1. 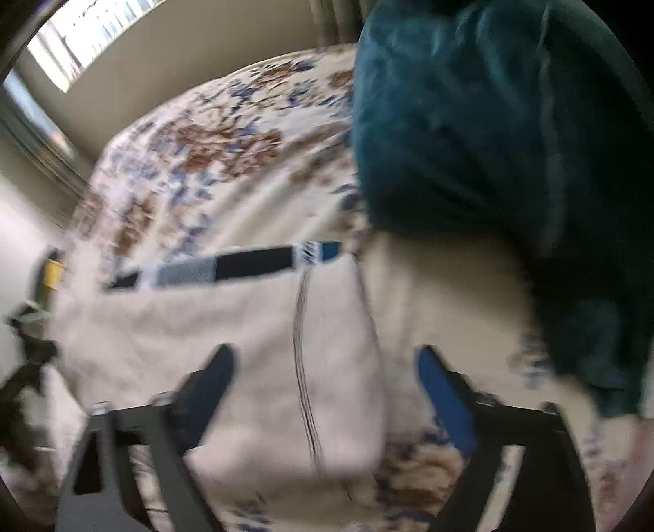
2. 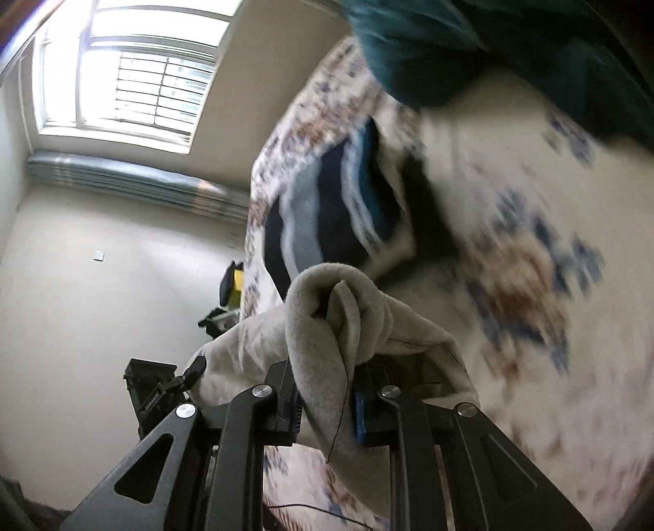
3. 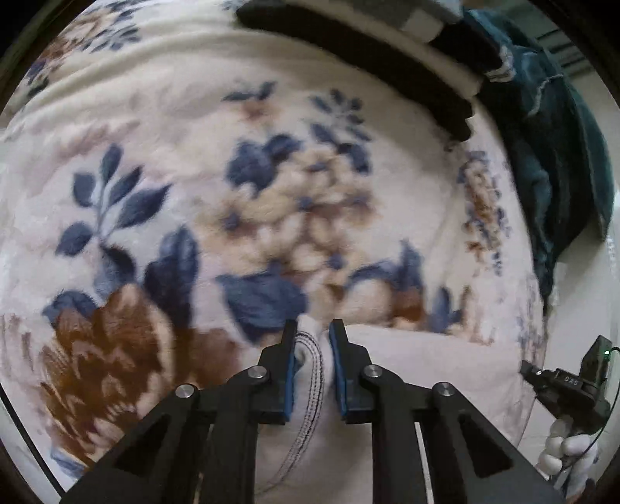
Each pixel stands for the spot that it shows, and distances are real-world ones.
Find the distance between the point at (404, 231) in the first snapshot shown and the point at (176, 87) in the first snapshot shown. 117.2cm
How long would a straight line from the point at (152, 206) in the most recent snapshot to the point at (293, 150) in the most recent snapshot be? 8.8cm
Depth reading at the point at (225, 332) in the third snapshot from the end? 15.7cm
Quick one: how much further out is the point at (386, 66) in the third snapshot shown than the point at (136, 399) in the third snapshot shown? 9.6cm
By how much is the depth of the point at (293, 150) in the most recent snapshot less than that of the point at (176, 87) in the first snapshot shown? 59.9cm
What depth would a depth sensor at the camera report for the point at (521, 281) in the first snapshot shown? 28.6cm
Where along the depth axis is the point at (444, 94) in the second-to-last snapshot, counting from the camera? 30.4cm
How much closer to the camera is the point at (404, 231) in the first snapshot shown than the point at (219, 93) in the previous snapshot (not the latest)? 74.6cm
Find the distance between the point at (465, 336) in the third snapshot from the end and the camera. 28.3cm
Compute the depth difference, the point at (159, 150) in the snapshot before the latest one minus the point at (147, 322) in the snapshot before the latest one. -23.0cm
